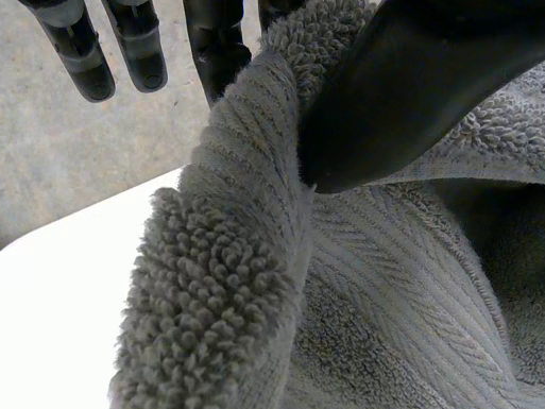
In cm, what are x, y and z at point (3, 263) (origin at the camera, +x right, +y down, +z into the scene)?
(-38.5, 8.5, 59.2)

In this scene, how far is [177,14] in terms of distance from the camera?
0.635m

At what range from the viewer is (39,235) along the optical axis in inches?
25.71

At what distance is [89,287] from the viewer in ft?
1.399

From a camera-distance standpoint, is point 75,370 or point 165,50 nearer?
point 75,370

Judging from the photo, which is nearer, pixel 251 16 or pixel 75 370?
pixel 75 370

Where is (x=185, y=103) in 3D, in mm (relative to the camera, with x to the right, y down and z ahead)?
(-143, -165, 683)

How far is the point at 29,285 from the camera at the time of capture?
48.9cm

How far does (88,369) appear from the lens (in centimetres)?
31.3

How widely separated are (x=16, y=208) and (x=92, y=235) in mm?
207

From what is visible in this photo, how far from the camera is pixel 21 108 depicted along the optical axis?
0.625m

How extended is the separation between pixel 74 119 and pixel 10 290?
0.924 ft

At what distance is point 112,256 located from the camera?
47.5 centimetres

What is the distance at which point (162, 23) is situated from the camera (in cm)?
63.5

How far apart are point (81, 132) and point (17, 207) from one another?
6.44 inches

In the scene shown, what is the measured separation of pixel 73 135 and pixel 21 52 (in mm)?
134

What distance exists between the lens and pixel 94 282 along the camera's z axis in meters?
0.433

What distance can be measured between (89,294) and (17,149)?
36.0 centimetres

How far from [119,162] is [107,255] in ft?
0.823

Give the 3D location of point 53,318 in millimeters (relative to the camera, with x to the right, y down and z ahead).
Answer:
(-211, 110, 398)
